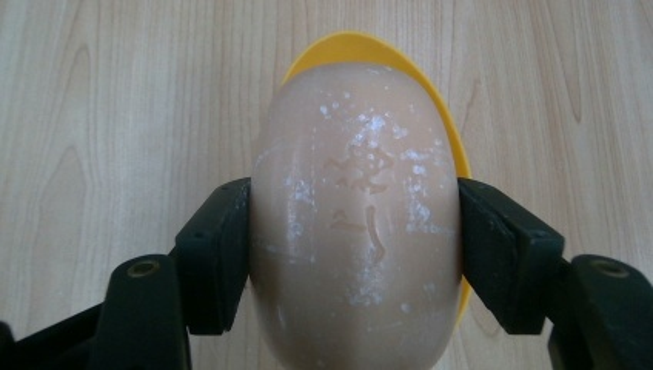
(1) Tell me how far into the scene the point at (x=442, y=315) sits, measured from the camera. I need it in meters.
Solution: roughly 0.072 meters
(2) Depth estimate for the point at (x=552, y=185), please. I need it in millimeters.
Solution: roughly 183 millimeters
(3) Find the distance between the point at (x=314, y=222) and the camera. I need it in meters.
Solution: roughly 0.071 meters
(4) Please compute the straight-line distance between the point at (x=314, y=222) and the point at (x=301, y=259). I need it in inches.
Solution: roughly 0.3 inches
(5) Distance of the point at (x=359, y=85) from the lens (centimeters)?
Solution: roughly 7.8 centimeters
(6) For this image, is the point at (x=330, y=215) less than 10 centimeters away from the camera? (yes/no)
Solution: yes
